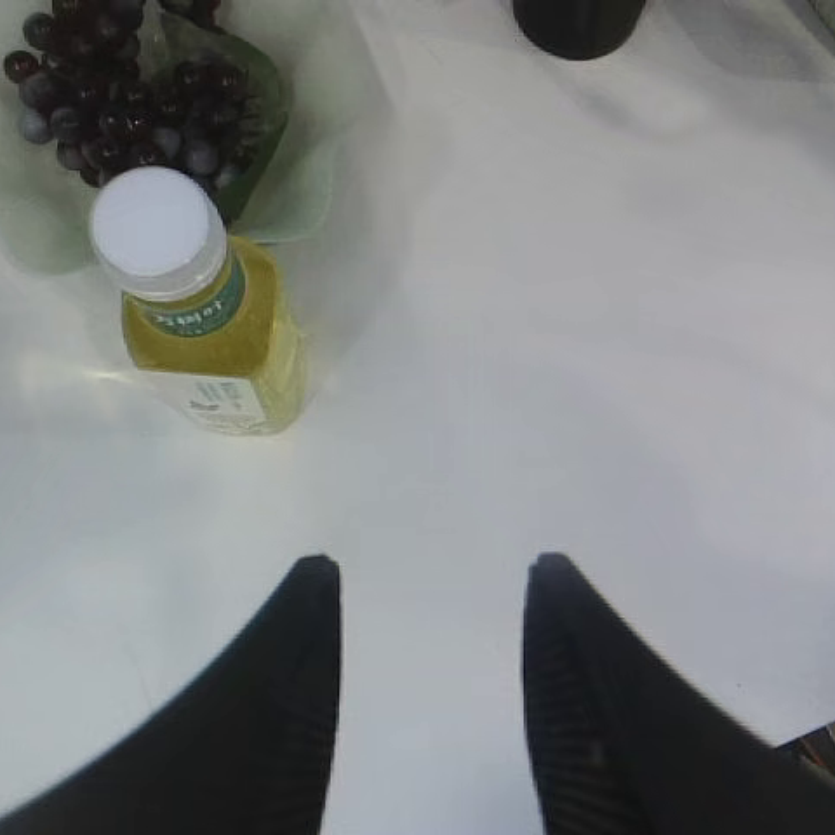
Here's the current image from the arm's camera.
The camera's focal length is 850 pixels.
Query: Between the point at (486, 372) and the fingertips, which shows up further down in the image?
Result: the fingertips
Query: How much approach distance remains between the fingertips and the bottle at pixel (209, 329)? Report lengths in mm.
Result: 205 mm
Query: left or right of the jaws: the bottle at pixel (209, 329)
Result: left
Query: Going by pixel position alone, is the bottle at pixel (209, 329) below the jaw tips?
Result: no
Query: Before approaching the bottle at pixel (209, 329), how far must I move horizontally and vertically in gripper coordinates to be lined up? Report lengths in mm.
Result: 81 mm left, 22 mm down
